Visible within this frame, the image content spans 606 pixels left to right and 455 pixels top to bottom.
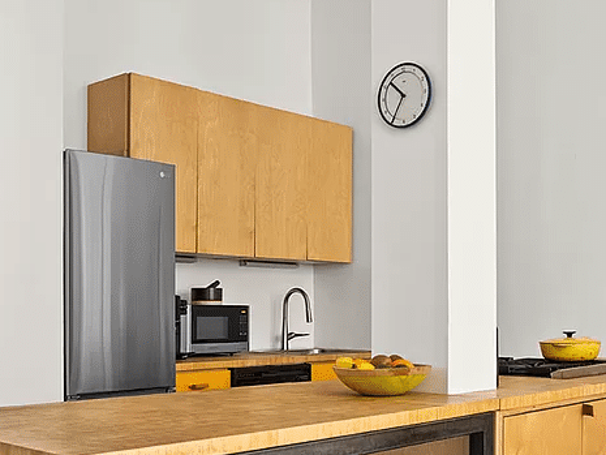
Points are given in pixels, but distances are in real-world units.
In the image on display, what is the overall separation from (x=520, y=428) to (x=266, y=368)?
7.59ft

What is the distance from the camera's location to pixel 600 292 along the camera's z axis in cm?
495

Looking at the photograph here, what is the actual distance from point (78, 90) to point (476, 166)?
2.68 m

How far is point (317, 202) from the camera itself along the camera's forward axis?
227 inches

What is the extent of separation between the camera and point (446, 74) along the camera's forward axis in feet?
9.42

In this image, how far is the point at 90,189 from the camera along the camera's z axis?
409 cm

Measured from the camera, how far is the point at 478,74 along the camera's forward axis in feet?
9.91

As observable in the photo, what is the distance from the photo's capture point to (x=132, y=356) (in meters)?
4.15

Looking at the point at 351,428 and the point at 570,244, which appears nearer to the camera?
the point at 351,428

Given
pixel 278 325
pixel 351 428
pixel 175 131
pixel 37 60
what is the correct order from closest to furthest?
pixel 351 428
pixel 37 60
pixel 175 131
pixel 278 325

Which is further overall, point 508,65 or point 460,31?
point 508,65

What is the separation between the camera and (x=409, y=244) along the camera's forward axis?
115 inches

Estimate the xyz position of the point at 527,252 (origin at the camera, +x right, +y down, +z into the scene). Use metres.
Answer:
(1.34, 0.16, 5.29)

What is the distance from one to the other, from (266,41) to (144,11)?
108 cm

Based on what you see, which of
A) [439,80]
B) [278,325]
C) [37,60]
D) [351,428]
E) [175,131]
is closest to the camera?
[351,428]

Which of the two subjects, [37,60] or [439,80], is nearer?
[439,80]

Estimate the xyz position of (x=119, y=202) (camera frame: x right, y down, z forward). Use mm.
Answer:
(-873, -112, 4203)

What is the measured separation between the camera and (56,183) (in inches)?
154

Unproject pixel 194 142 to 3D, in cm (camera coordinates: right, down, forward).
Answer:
(-60, -46, 494)

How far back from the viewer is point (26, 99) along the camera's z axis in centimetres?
384

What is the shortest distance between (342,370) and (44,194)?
186cm

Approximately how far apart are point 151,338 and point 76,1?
1950 mm

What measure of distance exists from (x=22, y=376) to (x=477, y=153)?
2.12 metres
